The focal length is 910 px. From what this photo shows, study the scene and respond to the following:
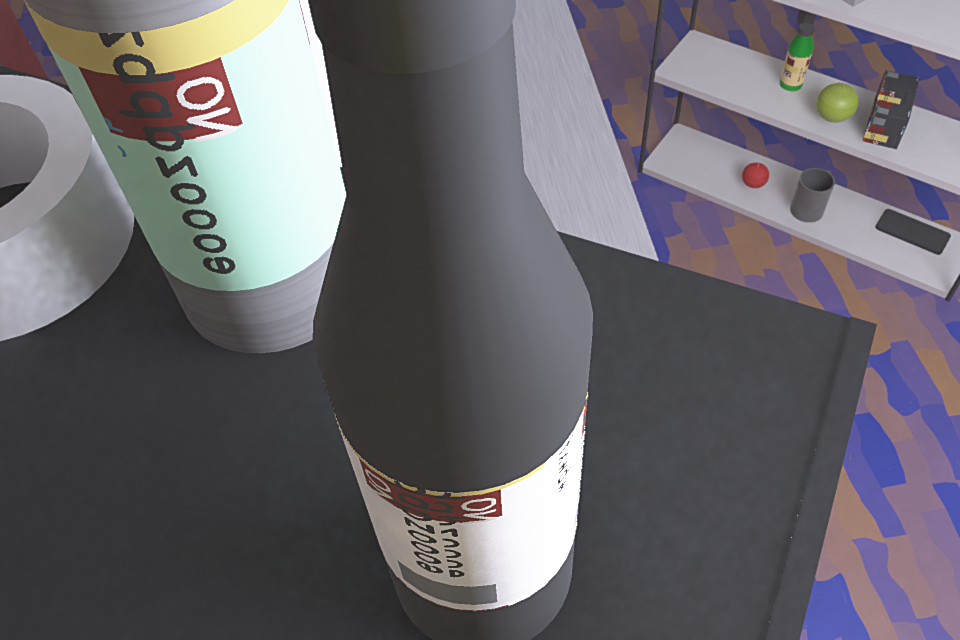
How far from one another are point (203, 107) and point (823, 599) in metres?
1.600

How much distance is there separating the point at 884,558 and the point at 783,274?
66.4 centimetres

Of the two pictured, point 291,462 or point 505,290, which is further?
point 291,462

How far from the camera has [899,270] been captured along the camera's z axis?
2.004 meters

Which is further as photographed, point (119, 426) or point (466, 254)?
point (119, 426)

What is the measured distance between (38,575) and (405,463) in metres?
0.191

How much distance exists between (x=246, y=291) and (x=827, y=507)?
21.7 centimetres

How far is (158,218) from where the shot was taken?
304 mm

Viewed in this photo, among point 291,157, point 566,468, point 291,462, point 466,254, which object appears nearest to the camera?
point 466,254

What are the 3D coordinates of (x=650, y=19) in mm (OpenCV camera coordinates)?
(488, -861, 2609)

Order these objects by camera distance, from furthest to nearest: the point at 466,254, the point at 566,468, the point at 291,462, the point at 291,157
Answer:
the point at 291,462 > the point at 291,157 > the point at 566,468 > the point at 466,254

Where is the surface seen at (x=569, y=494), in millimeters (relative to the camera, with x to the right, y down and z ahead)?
(23, 44, 229)

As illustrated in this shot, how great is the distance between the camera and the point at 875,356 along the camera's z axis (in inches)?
74.60

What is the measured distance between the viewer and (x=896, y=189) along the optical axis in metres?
2.171

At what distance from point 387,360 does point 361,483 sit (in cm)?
6.3

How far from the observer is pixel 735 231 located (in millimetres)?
2118

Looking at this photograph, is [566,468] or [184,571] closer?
[566,468]

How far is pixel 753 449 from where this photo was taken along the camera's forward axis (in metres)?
0.326

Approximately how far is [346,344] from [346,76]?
6.0 cm

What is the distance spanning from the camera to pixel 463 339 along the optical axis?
164mm

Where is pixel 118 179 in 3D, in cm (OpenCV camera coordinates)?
(-12.0, -4.7, 30.2)

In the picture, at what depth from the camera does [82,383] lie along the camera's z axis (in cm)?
35.7

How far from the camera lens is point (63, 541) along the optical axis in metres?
0.318
